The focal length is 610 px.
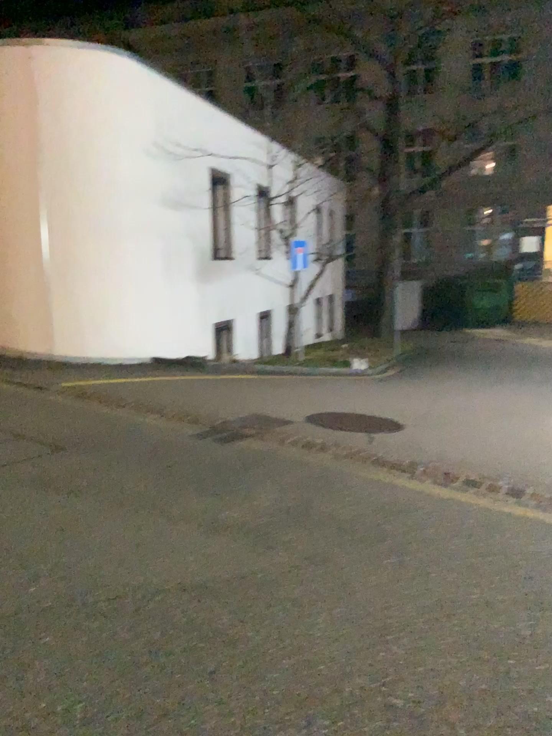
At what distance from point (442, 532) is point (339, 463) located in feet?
4.33

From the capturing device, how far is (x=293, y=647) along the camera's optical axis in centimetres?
247

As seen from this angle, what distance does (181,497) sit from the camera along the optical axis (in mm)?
4008

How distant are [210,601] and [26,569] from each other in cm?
96

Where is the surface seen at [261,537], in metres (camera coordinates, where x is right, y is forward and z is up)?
(-0.07, 3.47, -1.01)

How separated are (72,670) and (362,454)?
10.2 ft

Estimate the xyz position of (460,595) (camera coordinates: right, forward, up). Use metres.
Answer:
(0.88, 2.90, -1.11)

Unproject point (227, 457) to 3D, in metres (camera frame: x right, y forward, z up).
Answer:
(-0.38, 4.88, -0.77)

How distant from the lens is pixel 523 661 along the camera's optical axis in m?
2.45

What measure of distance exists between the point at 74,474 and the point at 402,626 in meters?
2.62

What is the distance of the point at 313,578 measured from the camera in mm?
3031

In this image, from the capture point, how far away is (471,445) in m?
4.97

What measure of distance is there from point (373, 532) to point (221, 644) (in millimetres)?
1387

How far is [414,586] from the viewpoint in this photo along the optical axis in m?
2.97

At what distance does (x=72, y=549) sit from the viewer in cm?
324

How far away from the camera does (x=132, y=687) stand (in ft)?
7.24

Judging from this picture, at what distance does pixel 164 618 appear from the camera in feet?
8.65
